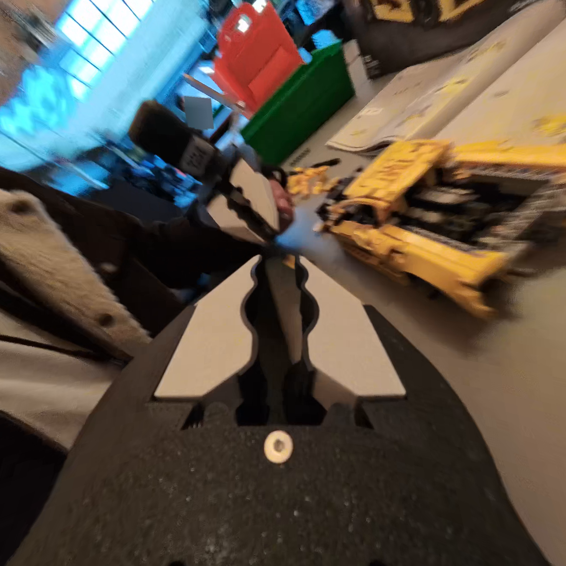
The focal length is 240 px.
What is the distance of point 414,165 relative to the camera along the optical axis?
0.621 feet

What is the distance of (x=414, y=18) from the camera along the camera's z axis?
38.6cm

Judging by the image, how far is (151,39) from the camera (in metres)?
4.465

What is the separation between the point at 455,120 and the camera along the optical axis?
25.1 centimetres

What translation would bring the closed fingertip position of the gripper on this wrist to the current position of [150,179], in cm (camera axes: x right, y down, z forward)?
(-218.2, -168.3, 375.1)

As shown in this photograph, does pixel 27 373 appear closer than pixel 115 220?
Yes

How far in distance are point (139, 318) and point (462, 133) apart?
431mm

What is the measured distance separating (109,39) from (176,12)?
4.424 feet

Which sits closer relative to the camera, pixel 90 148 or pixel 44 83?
pixel 44 83

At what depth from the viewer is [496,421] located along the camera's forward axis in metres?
0.132

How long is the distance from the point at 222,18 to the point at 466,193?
7123mm

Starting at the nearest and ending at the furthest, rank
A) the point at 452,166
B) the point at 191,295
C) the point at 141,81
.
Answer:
1. the point at 452,166
2. the point at 191,295
3. the point at 141,81

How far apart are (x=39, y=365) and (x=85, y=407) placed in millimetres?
61

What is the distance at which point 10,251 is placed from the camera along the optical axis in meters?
0.236

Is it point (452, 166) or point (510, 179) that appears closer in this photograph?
point (510, 179)

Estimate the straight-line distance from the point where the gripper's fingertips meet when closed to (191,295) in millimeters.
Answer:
459

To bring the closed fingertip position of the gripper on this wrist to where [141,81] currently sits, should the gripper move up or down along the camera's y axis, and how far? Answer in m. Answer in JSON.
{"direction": "up", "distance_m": 3.951}

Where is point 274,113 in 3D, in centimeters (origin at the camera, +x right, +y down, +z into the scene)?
(-1.9, -38.0, 53.4)

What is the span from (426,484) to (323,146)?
1.855ft

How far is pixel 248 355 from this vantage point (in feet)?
0.242

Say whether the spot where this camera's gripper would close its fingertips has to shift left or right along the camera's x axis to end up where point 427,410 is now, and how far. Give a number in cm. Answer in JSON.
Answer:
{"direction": "right", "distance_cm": 3.7}

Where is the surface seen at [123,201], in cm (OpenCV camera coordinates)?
(-77.1, -39.5, 114.6)

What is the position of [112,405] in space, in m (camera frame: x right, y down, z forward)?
(-0.044, 0.031, 0.061)

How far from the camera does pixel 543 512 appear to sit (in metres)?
0.108

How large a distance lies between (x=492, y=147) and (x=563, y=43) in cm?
15.2

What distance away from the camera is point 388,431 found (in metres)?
0.056

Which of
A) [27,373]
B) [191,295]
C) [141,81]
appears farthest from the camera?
[141,81]
